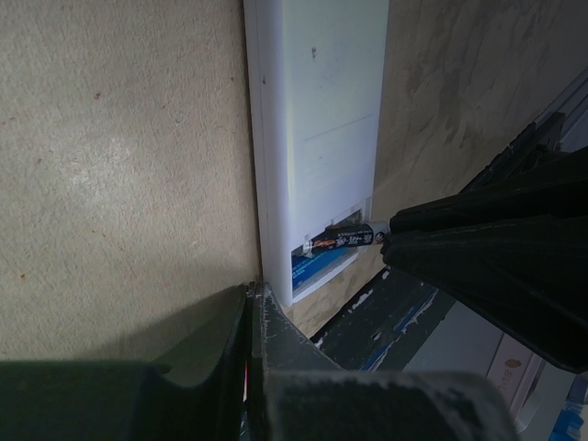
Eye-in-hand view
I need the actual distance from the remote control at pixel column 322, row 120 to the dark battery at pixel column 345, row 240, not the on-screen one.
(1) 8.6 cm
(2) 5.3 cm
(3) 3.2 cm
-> 2
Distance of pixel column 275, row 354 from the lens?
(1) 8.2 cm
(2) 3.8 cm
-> 1
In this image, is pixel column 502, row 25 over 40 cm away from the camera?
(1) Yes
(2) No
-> 2
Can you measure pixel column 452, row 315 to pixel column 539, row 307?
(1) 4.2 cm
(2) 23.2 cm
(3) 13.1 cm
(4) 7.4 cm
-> 2
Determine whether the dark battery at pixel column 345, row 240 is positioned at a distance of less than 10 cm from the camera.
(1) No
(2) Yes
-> 1
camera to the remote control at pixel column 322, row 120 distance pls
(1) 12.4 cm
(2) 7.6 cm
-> 1
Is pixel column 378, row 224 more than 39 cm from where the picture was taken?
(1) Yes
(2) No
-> 2
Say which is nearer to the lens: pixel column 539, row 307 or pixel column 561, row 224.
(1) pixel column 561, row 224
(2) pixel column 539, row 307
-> 1
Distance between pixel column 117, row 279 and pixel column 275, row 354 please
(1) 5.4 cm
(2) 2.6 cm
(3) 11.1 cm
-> 1
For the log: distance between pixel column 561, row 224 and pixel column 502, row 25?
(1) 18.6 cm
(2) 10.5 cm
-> 1
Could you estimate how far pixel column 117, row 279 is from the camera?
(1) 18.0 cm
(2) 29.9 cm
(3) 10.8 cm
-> 3
